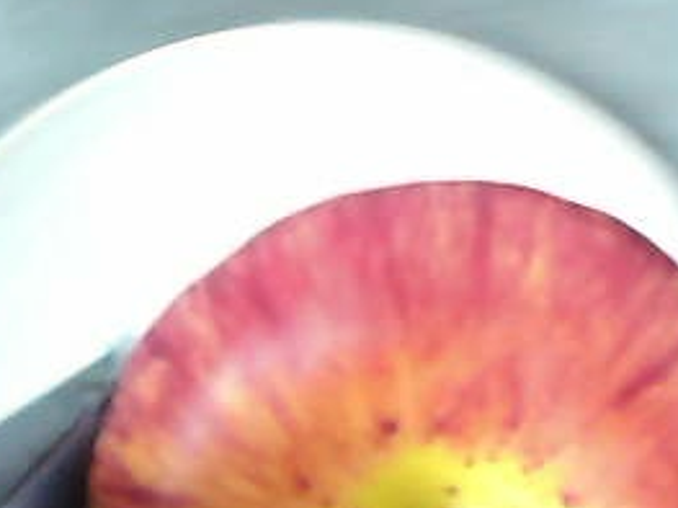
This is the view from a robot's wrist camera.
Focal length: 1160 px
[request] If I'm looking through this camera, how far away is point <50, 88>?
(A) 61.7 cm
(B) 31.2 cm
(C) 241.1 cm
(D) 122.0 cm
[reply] (B)
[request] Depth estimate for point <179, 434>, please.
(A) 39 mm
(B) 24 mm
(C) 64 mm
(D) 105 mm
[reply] (D)
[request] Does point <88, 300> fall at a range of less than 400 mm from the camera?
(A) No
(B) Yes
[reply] (B)
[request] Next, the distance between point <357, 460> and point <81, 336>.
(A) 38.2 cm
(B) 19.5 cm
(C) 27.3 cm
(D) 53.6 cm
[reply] (B)
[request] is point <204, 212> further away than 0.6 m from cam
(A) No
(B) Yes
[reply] (A)
